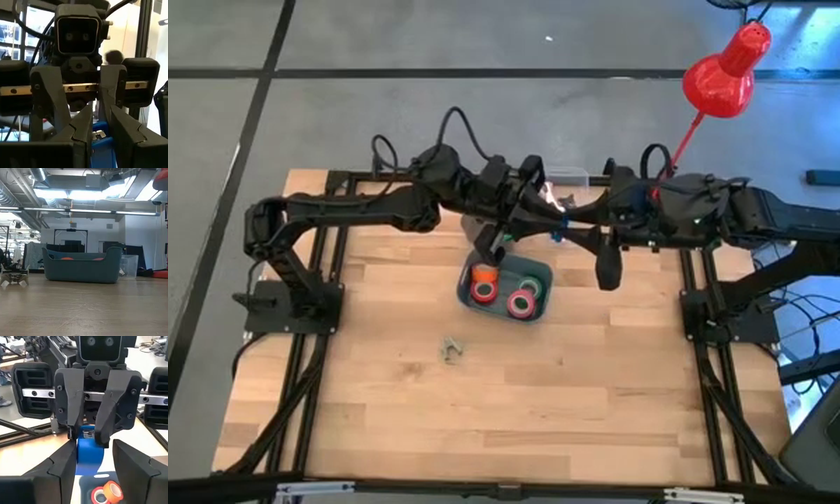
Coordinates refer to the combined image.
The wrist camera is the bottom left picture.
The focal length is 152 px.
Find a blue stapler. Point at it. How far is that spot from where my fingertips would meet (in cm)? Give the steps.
Where the fingertips would meet: at (96, 445), depth ≈ 10.9 cm
Blue stapler: at (89, 454), depth ≈ 10.4 cm
Ahead = object depth − fingertip depth = 10.4 − 10.9 = -0.5 cm
Right of the fingertips ≈ -0.5 cm
Down from the fingertips ≈ 0.6 cm
Total distance = √(ahead² + right² + down²) = √((-0.5)² + (-0.5)² + 0.6²) = 0.9 cm
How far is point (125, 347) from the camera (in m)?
0.17
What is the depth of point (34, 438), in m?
0.73
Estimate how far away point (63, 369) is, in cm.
14.9
